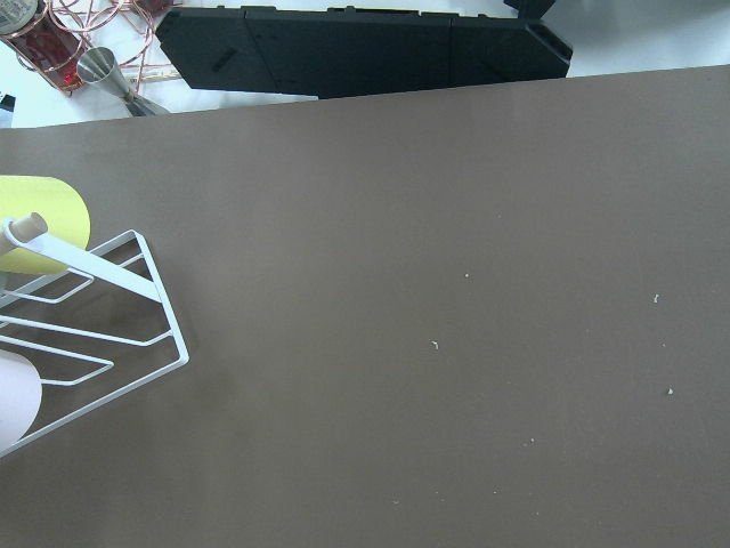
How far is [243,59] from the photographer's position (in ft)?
1.763

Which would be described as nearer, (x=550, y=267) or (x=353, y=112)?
(x=550, y=267)

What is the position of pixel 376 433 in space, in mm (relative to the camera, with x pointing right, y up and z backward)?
(9, -123, -418)

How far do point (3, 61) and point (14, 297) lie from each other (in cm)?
37.9

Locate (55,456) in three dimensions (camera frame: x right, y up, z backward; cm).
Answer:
(-26.2, -15.1, -44.6)

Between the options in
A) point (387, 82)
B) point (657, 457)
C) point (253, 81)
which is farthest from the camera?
point (253, 81)

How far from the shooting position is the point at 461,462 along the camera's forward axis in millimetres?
405

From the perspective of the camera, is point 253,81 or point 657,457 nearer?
point 657,457

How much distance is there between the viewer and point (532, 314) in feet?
1.399

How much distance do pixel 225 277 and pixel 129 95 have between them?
263 mm

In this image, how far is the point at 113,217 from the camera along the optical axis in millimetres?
498

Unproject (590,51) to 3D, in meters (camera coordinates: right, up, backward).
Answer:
(0.252, 0.252, -0.593)

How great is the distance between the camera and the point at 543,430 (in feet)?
1.324

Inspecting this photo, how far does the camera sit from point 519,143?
18.30 inches

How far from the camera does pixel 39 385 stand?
15.17 inches

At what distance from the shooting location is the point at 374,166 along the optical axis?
47.7cm

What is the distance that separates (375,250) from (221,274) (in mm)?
138

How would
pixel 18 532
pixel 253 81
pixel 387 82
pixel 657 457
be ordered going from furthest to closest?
1. pixel 253 81
2. pixel 387 82
3. pixel 18 532
4. pixel 657 457

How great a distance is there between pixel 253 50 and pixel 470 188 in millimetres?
255

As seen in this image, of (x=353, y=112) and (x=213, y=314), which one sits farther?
(x=353, y=112)

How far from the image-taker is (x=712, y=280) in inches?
16.34

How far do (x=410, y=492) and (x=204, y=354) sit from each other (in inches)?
7.99

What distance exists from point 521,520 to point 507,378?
0.337ft
